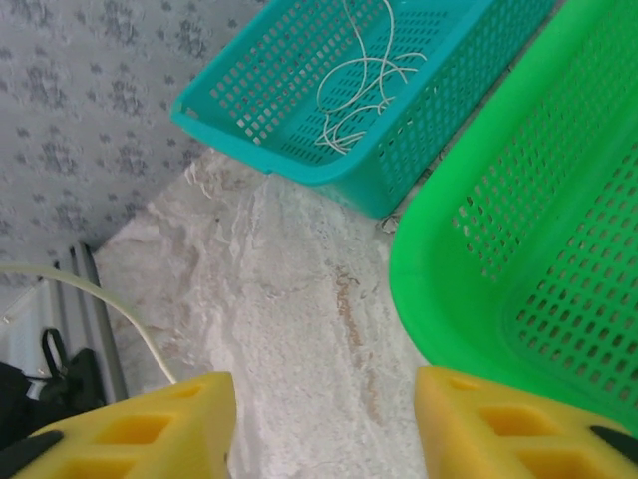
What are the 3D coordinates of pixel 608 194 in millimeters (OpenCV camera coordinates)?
(184, -29, 246)

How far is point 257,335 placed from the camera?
32.3cm

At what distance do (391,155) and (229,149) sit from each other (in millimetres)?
122

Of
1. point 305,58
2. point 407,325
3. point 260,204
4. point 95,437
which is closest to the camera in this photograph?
point 95,437

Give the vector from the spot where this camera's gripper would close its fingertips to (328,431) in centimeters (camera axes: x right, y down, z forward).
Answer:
(0.4, 9.0, 16.1)

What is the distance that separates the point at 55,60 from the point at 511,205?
50.6 cm

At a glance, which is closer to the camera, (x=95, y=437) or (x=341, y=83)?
(x=95, y=437)

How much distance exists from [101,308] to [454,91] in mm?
436

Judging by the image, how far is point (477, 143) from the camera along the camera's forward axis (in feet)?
0.65

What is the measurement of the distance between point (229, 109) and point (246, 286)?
7.69 inches

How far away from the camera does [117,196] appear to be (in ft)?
1.83

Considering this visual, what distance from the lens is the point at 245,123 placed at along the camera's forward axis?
0.43m

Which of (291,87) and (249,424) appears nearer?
(249,424)

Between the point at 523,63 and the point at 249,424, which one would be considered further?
the point at 249,424

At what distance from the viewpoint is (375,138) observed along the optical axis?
225mm

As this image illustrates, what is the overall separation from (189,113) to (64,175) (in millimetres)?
242

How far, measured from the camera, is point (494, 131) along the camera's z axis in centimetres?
19.9

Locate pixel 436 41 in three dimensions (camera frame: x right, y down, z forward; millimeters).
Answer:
(125, -214, 416)

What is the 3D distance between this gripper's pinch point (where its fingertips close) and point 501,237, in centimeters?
17.5

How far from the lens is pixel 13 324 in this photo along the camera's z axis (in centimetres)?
51.7

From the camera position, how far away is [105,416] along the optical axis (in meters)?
0.07

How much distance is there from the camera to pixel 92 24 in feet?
1.46

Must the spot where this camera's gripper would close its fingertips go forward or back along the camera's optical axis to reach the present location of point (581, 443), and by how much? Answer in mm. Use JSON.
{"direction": "back", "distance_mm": 35}

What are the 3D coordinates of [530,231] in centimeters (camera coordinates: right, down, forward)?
(13.2, -0.6, 24.3)

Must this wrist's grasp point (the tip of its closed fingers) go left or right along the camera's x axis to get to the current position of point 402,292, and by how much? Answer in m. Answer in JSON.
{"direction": "right", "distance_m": 0.036}

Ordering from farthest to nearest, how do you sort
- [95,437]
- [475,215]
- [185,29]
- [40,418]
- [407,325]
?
[185,29], [40,418], [475,215], [407,325], [95,437]

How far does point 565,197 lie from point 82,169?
551mm
